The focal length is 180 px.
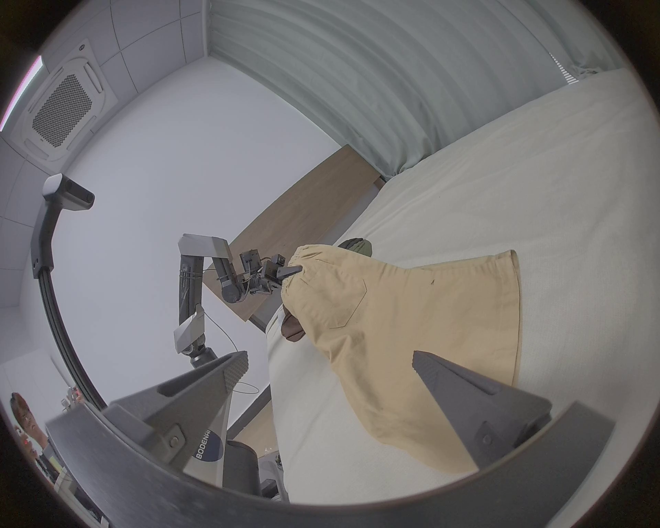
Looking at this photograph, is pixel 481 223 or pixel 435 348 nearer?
pixel 435 348

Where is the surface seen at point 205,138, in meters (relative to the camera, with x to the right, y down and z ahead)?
(-0.940, -0.959, 1.001)

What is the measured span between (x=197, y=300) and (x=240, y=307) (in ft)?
1.892

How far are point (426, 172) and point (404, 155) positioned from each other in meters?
0.463

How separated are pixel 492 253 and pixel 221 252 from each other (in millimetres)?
603

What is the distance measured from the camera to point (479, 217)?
10.98 inches

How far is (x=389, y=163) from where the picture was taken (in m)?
1.240

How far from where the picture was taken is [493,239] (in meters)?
0.222

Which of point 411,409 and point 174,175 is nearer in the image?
point 411,409

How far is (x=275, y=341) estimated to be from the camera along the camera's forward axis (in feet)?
2.261

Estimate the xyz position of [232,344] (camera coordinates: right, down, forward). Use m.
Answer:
(-0.608, 0.502, 0.985)

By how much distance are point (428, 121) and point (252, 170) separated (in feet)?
3.978

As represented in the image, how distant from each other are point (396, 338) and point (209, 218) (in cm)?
123.3

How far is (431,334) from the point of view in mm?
202

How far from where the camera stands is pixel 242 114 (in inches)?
43.20

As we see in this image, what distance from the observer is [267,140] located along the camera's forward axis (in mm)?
1159

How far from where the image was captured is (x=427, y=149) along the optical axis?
0.955 m

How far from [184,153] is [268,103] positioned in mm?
818

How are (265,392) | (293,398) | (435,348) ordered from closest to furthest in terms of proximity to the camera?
1. (435,348)
2. (293,398)
3. (265,392)

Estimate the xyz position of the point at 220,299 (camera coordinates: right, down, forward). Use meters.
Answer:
(-0.670, 0.213, 0.982)

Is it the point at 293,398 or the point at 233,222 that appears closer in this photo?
the point at 293,398

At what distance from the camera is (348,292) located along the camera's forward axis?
1.177 feet

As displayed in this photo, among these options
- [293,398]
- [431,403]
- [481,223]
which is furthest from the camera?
[293,398]
